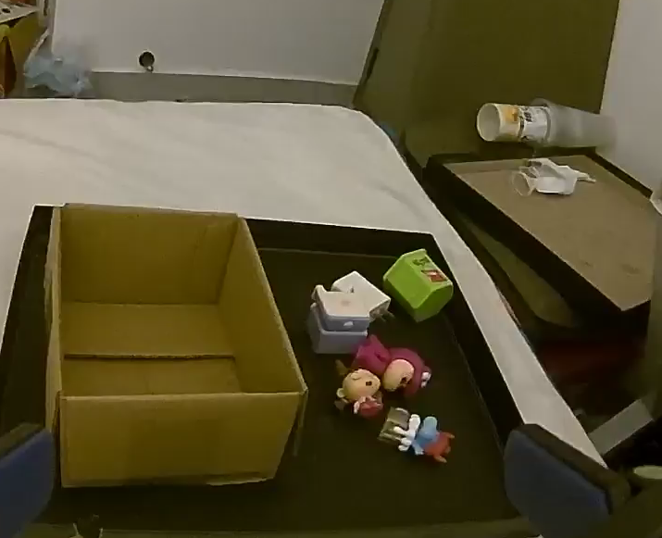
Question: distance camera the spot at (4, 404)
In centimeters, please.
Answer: 47.1 cm

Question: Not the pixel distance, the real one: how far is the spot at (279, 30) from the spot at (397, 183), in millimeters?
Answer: 1219 mm

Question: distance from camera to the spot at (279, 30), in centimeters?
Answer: 191.0 cm

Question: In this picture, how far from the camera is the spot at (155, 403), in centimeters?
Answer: 39.3 cm

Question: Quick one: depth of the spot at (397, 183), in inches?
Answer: 34.0 in

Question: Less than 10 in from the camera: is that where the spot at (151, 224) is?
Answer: no

